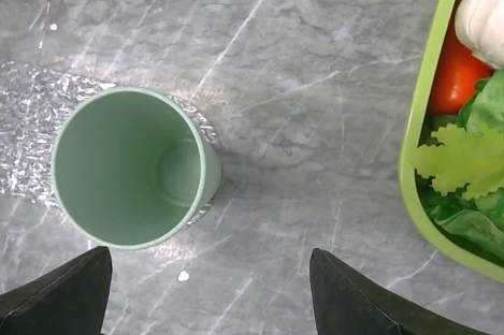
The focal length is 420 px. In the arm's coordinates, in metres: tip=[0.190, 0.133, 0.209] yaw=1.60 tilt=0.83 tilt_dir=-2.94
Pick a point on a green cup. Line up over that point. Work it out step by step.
Green cup: at (137, 170)
Spot straight below the gripper: (265, 212)
Error right in the picture ≈ -0.093 m
Error up in the picture ≈ 0.035 m
Picture right, in the arm's axes = (cos(yaw), sin(yaw)) = (cos(1.60), sin(1.60)) = (-0.029, 1.000)
Picture up, in the arm's axes = (-sin(yaw), cos(yaw)) = (-1.000, -0.029)
Move = error right · picture right + error up · picture up = -0.093 · (-0.029, 1.000) + 0.035 · (-1.000, -0.029) = (-0.032, -0.094) m
Goal = tip + move = (0.190, 0.133) + (-0.032, -0.094) = (0.158, 0.039) m
Length of the move = √((-0.032)² + (-0.094)²) = 0.099 m
Lined up to begin with (within 0.02 m)? 0.099 ≥ 0.02, so no
